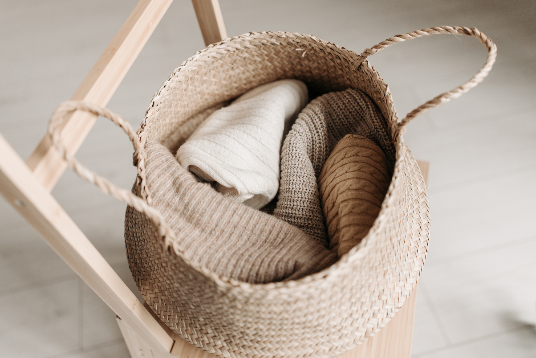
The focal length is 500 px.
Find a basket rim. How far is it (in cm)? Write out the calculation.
Location: (347, 256)
Edges: (257, 33), (304, 284)
Apparent span = √((304 − 257)² + (284 − 33)²) = 255 px
True span ≈ 24.1 cm
Depth = focal length × true span / apparent span = 500 × 24.1 / 255 = 47.3 cm
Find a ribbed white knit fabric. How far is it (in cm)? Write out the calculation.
Location: (246, 142)
Edges: (213, 181), (296, 80)
Apparent span = √((296 − 213)² + (181 − 80)²) = 131 px
True span ≈ 16.8 cm
Depth = focal length × true span / apparent span = 500 × 16.8 / 131 = 64.1 cm
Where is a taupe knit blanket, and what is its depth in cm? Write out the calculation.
Location: (229, 228)
Edges: (147, 178), (310, 273)
Apparent span = √((310 − 147)² + (273 − 178)²) = 189 px
True span ≈ 20.8 cm
Depth = focal length × true span / apparent span = 500 × 20.8 / 189 = 55.0 cm
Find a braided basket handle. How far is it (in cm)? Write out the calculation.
Location: (100, 180)
Edges: (59, 105), (173, 239)
Apparent span = √((173 − 59)² + (239 − 105)²) = 176 px
True span ≈ 15.6 cm
Depth = focal length × true span / apparent span = 500 × 15.6 / 176 = 44.3 cm
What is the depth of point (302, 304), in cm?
48.3
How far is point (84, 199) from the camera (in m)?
0.913
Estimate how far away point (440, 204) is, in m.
0.867
